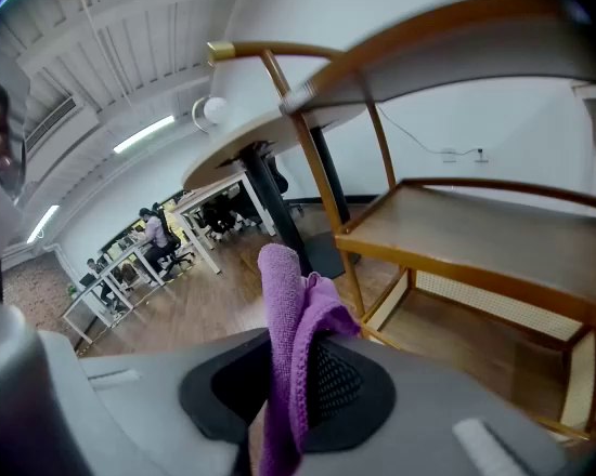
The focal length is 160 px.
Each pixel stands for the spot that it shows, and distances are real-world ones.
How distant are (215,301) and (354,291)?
103.7 centimetres

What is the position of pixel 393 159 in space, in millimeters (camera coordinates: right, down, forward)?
(715, -598, 1076)

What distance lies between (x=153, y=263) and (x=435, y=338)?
3218mm

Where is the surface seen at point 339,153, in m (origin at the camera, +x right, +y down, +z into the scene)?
(0.389, -0.802, 1.435)

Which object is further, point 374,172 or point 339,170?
point 339,170

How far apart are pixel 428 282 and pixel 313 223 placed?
1072 mm

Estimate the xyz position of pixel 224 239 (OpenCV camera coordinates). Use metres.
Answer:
(-1.122, 0.015, 2.387)

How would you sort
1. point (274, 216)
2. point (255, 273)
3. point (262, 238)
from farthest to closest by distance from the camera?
point (262, 238) → point (255, 273) → point (274, 216)

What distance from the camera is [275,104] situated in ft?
5.11

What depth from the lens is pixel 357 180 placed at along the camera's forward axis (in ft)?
4.81

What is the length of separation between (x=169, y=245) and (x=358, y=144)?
2773 mm

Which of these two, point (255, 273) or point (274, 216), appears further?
point (255, 273)

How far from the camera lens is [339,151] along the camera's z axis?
1.43 m

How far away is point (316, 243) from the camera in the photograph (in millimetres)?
1107

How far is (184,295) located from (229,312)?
79.3 cm

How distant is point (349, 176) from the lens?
4.957ft

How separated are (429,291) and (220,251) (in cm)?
208.7

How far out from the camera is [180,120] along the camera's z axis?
2.58 m

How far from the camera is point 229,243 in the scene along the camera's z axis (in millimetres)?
2081

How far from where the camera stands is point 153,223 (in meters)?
1.91

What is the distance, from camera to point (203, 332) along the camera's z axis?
2.592ft

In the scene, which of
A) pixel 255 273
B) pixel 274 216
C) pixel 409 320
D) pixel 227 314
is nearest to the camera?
pixel 409 320

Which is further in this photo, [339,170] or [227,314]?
[339,170]
